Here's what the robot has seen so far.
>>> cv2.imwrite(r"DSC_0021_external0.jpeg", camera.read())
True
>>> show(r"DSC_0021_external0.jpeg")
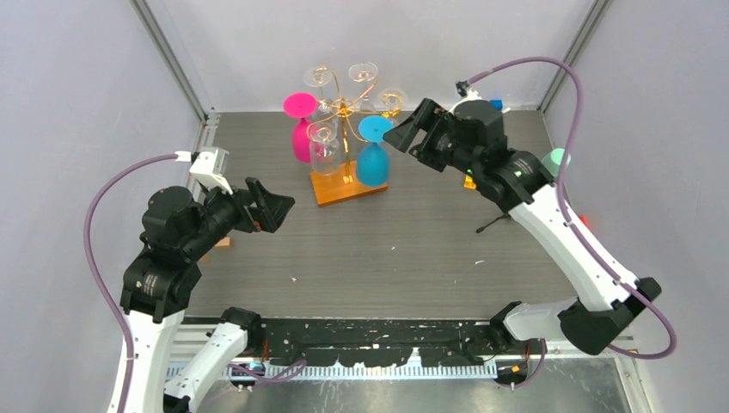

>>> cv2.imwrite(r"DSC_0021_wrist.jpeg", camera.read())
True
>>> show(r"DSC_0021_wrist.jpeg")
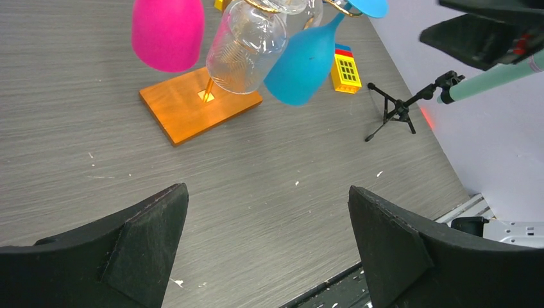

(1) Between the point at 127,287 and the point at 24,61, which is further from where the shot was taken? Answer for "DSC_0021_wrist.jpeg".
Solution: Between the point at 127,287 and the point at 24,61, the one that lies farther from the camera is the point at 24,61.
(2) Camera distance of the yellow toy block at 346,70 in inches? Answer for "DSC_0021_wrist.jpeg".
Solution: The z-distance from the camera to the yellow toy block at 346,70 is 28.4 inches.
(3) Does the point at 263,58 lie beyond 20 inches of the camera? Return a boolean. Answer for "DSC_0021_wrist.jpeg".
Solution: False
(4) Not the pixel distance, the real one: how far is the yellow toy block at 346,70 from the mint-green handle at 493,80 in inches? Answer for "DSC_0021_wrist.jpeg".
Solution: The vector from the yellow toy block at 346,70 to the mint-green handle at 493,80 has a length of 12.7 inches.
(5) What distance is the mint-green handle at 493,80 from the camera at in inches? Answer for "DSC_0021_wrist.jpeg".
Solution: The mint-green handle at 493,80 has a depth from the camera of 19.0 inches.
